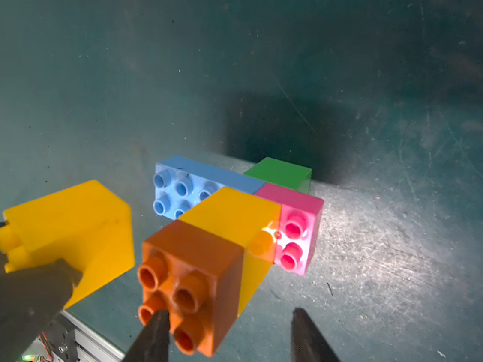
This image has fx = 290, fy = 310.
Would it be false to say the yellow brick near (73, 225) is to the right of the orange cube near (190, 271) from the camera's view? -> yes
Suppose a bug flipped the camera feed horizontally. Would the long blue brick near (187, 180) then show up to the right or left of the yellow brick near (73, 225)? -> left
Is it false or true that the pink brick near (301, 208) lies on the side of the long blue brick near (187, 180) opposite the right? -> false
